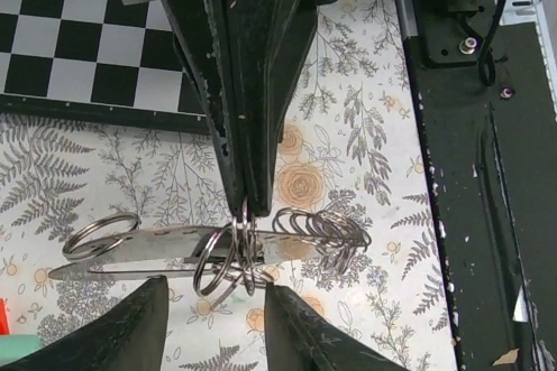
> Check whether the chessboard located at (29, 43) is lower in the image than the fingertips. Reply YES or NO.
NO.
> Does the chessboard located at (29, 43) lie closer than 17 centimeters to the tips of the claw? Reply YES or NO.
NO.
